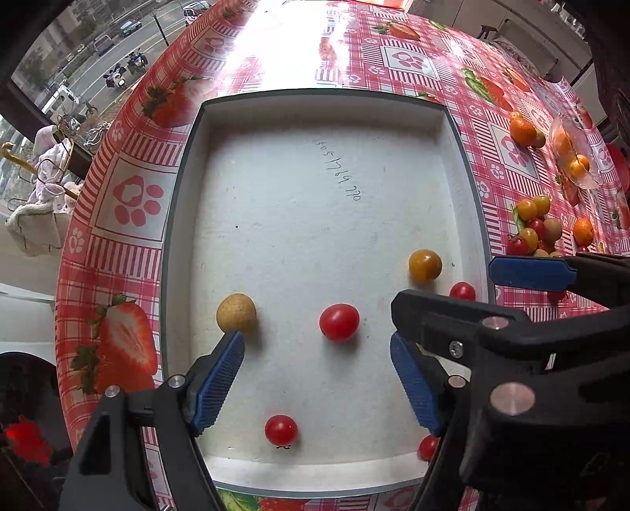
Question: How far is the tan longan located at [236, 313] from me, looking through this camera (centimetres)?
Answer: 13.0

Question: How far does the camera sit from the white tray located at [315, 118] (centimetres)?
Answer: 17.5

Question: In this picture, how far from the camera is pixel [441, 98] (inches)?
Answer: 7.7

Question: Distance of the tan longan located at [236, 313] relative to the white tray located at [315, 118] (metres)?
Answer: 0.163

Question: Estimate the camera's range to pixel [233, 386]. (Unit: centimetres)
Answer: 14.4

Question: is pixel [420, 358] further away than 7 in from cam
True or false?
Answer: false

